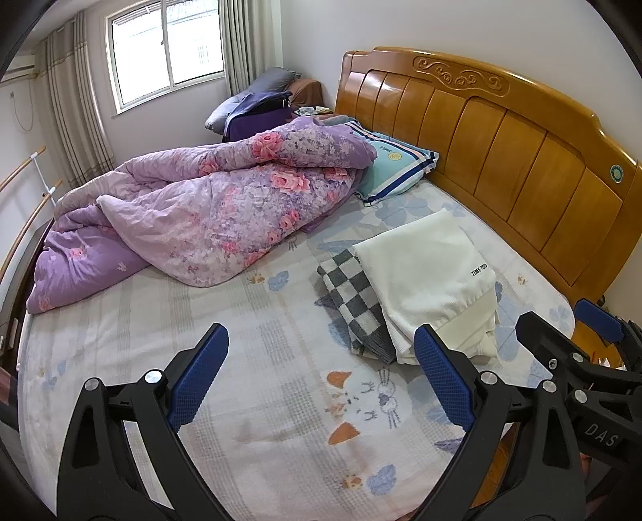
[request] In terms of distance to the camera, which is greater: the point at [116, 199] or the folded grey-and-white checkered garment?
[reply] point at [116, 199]
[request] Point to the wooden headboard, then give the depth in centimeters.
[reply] [501, 148], 59.0 centimeters
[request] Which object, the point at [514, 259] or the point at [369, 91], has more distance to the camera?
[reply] point at [369, 91]
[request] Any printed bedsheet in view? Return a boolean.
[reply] true
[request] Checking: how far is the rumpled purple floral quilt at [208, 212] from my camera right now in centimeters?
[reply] 71.1
